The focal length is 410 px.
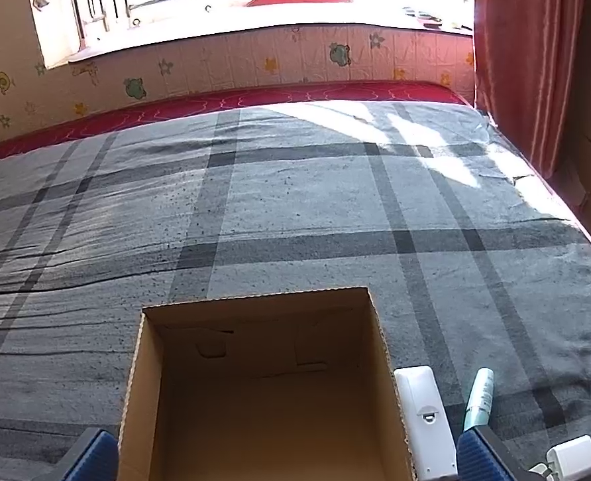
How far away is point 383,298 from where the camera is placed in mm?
507

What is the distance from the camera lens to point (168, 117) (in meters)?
1.141

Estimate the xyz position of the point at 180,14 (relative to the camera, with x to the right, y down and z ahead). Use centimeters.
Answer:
(-50.4, -105.8, 162.4)

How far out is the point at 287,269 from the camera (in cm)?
55.9

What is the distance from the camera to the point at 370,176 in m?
0.746

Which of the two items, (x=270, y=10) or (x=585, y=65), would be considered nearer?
(x=585, y=65)

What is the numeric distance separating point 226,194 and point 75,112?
3.190 feet

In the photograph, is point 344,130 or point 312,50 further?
point 312,50

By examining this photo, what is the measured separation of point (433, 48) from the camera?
124.3 centimetres

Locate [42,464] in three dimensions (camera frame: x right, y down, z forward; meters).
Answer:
(-0.279, 0.232, 0.333)

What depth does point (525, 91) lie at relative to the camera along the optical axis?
1.126 m

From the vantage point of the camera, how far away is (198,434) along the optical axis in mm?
367

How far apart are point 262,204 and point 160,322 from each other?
1.173 feet

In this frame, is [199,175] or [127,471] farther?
[199,175]

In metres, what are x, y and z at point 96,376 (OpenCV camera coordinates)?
(-0.242, 0.156, 0.431)

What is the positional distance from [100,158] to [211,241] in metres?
0.465

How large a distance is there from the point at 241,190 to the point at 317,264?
0.237 metres

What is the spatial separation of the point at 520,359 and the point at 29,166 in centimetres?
113.5

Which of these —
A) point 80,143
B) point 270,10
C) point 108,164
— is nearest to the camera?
point 108,164

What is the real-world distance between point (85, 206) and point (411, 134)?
704 millimetres

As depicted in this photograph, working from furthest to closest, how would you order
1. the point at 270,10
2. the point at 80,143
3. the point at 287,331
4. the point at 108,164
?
the point at 270,10
the point at 80,143
the point at 108,164
the point at 287,331

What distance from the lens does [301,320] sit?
38.0 centimetres

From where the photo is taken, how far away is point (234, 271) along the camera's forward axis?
0.561 m
